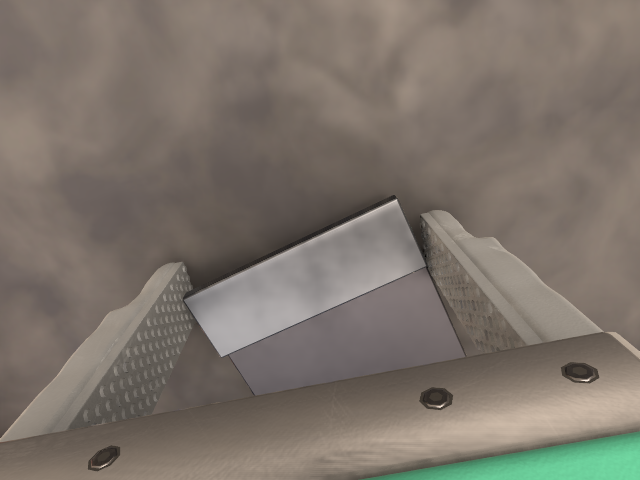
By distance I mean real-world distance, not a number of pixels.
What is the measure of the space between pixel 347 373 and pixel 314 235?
6.6cm

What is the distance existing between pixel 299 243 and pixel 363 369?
0.065 m

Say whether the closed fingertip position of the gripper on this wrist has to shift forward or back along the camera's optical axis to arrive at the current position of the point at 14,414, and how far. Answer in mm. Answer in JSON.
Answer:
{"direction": "forward", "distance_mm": 22}

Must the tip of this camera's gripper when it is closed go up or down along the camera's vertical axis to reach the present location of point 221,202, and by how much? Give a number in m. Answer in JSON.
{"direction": "up", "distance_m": 0.025}

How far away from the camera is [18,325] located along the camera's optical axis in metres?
0.192

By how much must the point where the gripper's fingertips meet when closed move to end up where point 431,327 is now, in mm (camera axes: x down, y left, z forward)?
(26, -52, 1)

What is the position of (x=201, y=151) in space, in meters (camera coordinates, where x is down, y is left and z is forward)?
(-0.033, 0.044, 0.169)

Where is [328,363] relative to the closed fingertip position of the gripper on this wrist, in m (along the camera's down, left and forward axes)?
(0.042, -0.009, 0.006)

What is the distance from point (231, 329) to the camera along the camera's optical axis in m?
0.177

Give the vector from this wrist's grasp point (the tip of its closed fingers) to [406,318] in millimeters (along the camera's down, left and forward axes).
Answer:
(22, -41, -1)

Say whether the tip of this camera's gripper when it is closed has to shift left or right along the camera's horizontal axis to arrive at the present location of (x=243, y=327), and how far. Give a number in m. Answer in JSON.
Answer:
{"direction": "left", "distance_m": 0.024}

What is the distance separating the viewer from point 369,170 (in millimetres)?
173

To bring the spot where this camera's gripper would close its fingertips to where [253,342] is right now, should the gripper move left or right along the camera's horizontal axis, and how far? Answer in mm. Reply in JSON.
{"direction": "left", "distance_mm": 21}

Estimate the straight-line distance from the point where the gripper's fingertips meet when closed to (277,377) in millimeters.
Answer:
51

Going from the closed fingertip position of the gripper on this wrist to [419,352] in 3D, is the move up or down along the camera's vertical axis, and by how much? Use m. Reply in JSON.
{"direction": "down", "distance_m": 0.037}

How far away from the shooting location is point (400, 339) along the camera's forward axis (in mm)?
188

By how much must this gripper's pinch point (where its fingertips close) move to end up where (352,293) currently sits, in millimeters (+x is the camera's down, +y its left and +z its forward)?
(11, -18, -12)

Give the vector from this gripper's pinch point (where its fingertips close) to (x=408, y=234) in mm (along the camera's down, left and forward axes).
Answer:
(-12, -38, -20)

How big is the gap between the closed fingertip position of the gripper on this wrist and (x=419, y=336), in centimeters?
5.6

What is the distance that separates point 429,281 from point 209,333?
8.9 cm
